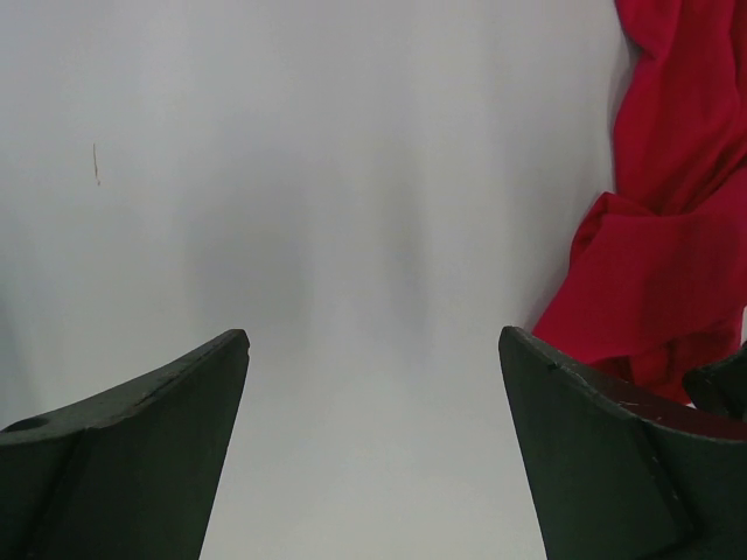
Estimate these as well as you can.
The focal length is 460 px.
Q1. In this wrist-cam shot, is the red cloth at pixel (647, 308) on the left or the right side of the fingers?
A1. right

Q2. How far in front of the end effector tip, along its axis, is the red cloth in inches? Just the number.
A2. 3.5

